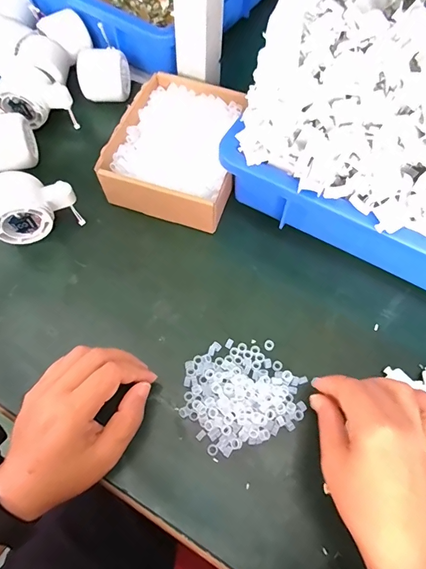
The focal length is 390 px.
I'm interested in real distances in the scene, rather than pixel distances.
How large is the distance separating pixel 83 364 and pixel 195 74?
35.9 cm

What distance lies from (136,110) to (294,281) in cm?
26.8

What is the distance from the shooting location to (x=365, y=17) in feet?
1.111

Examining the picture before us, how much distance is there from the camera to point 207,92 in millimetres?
467

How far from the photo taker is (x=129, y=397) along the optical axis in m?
0.312

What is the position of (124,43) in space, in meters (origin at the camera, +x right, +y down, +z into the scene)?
(-0.114, -0.313, 0.510)

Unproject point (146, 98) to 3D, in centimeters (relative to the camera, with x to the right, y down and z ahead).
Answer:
(-7.8, -22.0, 46.3)

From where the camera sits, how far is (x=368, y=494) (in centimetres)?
24.7

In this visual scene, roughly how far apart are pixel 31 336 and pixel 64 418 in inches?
4.94

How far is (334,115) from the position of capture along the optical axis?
0.347m

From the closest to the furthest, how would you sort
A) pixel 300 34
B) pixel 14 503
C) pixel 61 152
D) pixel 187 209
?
pixel 14 503
pixel 300 34
pixel 187 209
pixel 61 152

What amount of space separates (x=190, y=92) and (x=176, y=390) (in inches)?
13.64

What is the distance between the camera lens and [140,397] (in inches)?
12.37

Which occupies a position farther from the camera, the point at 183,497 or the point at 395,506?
the point at 183,497

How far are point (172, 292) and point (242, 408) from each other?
0.137 m

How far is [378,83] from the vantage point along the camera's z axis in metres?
0.335

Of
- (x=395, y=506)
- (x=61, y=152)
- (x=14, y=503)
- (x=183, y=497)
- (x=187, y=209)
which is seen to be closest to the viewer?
(x=395, y=506)

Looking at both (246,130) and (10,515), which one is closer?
(10,515)

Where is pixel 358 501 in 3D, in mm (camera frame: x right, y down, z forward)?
(95, 141, 250)

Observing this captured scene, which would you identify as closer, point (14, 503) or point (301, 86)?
point (14, 503)

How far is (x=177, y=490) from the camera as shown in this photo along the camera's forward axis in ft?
1.062

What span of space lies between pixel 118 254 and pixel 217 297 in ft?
0.384

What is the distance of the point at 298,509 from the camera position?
0.314m
